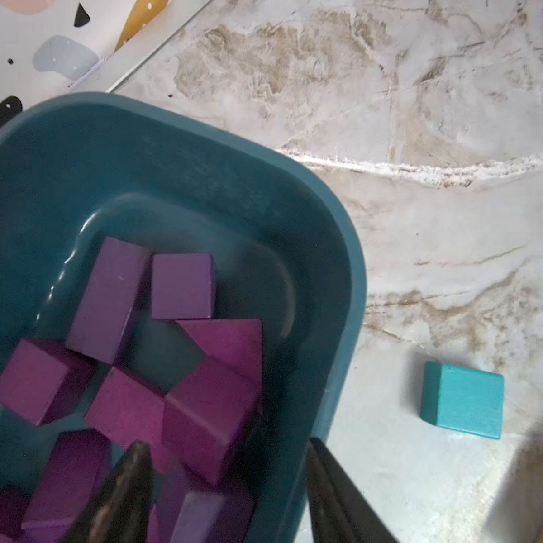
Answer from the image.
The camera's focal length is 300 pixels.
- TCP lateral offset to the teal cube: 11.1 cm right.
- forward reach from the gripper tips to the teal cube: 4.4 cm.
